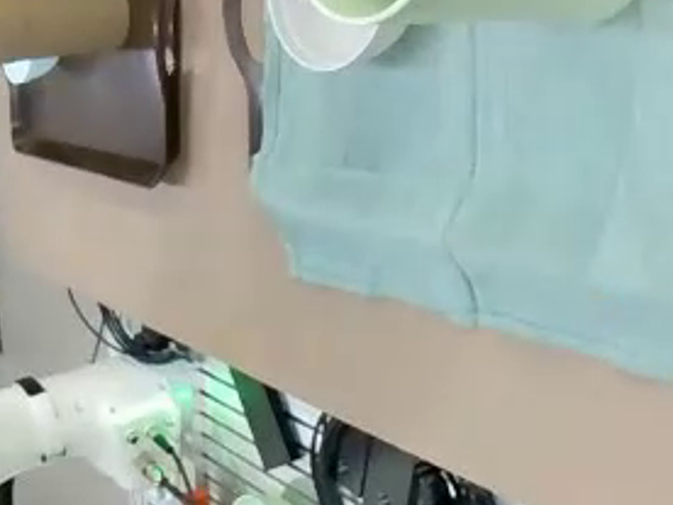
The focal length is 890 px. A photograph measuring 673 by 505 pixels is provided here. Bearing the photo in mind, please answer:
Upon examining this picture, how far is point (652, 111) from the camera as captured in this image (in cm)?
41.0

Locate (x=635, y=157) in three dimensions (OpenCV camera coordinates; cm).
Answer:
(14.7, -4.9, 41.9)

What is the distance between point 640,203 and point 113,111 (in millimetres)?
589

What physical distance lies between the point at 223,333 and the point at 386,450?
19.5 centimetres

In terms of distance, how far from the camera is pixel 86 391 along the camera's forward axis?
1095 millimetres

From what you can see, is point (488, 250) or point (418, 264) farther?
point (418, 264)

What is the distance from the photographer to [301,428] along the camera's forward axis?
954mm

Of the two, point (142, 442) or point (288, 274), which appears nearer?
point (288, 274)

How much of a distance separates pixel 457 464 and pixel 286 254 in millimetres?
213

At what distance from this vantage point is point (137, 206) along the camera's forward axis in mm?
855

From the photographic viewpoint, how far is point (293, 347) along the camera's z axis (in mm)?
687

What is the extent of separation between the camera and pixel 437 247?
0.515m

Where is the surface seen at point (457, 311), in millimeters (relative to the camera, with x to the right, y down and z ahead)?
(75, 36, 543)

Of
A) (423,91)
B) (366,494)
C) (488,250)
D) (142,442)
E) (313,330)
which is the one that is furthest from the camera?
(142,442)

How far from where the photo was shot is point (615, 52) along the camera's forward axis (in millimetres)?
423

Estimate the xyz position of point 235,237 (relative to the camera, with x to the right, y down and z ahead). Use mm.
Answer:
(-84, -13, 729)

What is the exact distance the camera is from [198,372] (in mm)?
1099

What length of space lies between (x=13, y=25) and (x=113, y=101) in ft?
0.526

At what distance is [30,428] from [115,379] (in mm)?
136

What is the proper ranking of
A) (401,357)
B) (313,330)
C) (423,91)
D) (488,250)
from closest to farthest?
(488,250) → (423,91) → (401,357) → (313,330)

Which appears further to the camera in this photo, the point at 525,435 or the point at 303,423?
the point at 303,423

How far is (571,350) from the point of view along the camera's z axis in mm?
483

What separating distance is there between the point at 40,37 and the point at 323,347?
37.1cm
